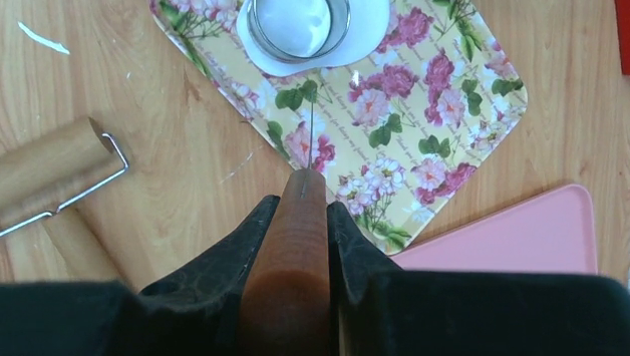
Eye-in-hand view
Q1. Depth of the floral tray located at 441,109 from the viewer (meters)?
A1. About 0.392 meters.

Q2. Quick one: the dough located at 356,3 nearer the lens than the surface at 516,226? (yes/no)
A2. Yes.

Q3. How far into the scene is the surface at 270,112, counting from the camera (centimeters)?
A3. About 34.2 centimeters.

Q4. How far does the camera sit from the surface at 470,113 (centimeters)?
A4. About 40.5 centimeters.

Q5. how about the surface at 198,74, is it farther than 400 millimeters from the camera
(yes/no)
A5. No.

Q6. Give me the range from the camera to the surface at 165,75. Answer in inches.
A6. About 12.3 inches.

